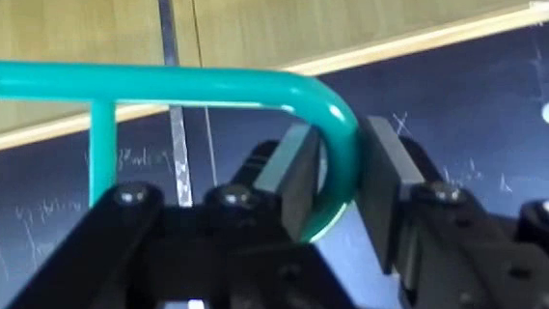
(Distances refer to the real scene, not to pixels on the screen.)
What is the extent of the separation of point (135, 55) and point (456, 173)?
3.873ft

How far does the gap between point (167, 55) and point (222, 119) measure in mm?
871

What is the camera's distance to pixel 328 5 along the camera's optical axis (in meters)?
2.059

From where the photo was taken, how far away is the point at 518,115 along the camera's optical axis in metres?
1.836

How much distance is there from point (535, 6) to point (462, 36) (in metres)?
0.197

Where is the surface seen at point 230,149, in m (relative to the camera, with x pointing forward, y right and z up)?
(2.154, -0.147, 0.019)

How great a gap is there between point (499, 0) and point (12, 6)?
189.9 cm

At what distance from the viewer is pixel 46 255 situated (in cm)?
248.0

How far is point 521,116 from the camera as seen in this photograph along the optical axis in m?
1.832

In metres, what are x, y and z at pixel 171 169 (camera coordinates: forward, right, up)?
(2.272, -0.358, -0.051)

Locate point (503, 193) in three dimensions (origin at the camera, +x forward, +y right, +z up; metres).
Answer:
(1.848, 0.598, -0.097)

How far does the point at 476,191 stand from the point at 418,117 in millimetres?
250

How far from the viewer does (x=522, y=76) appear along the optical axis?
1.834 m

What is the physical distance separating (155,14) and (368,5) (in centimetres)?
78.6

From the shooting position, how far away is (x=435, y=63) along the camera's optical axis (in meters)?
1.920

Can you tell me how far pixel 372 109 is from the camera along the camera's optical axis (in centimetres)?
198.6

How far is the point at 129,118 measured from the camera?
235.2 cm

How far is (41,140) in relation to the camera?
2517 millimetres
